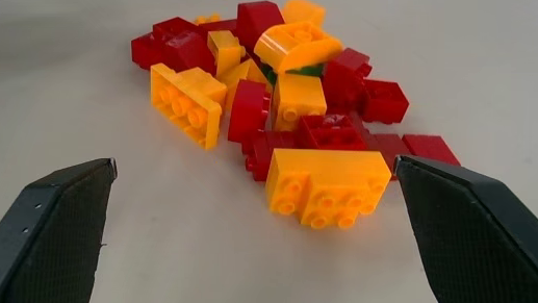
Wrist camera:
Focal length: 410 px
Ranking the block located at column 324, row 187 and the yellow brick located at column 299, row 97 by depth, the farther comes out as the yellow brick.
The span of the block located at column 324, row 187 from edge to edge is four centimetres.
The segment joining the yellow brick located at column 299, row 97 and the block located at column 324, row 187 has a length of eight centimetres.
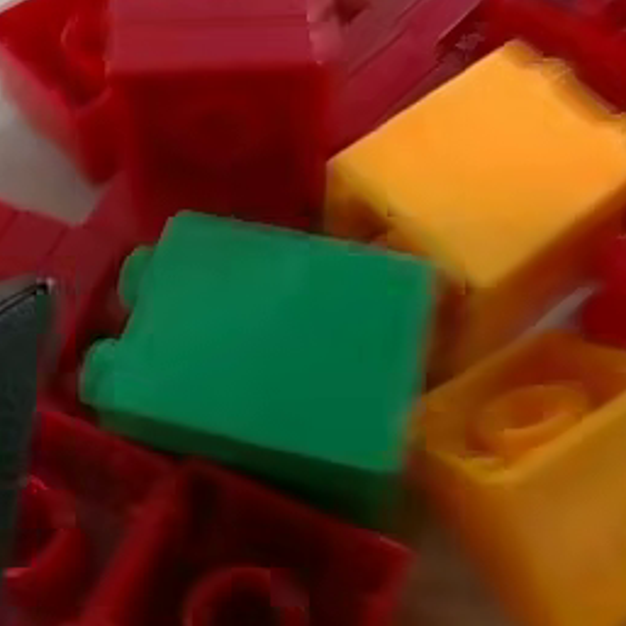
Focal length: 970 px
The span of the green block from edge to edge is four centimetres.
